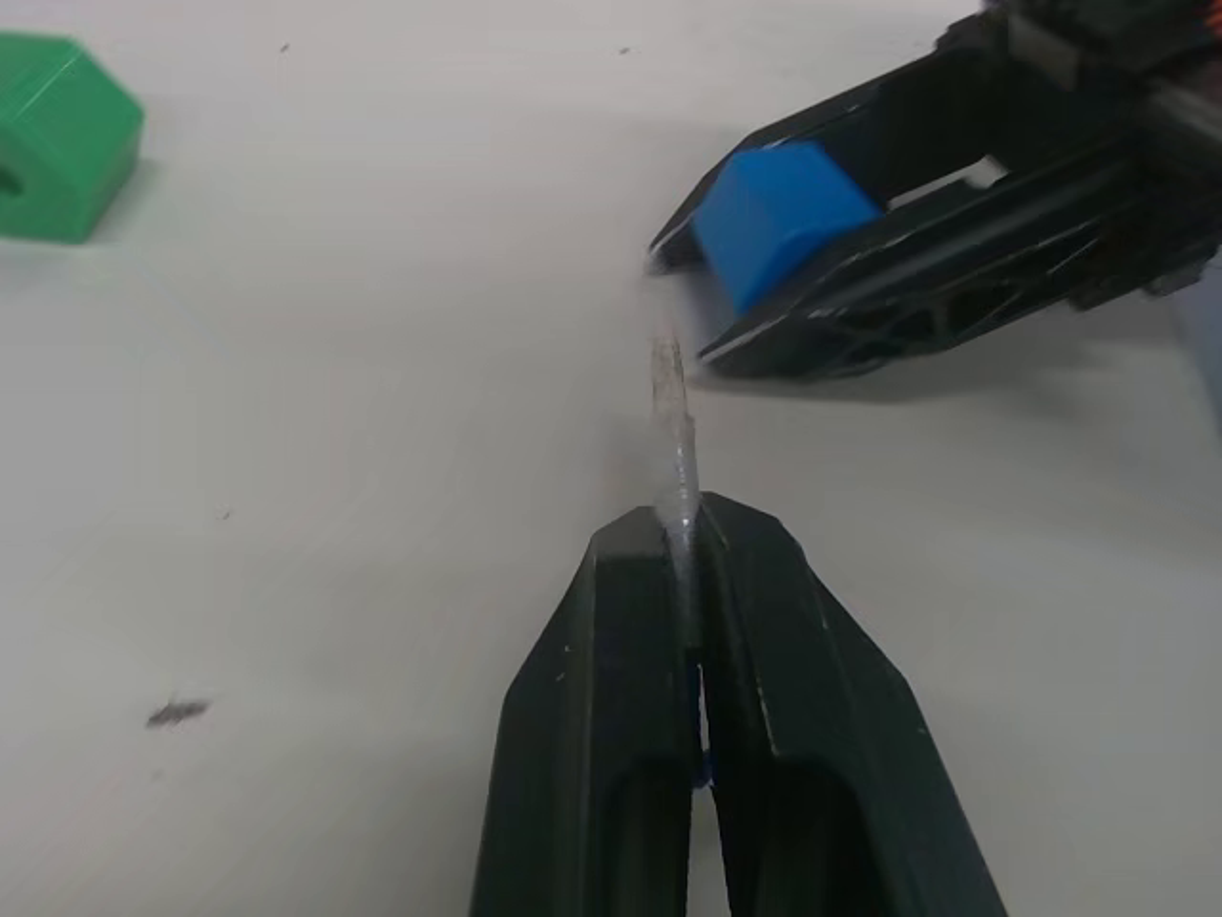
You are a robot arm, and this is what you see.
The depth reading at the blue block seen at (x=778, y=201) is 5.2 inches.
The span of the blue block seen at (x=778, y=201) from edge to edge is 1.1 inches.
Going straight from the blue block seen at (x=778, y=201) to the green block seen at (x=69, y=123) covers 5.5 inches.
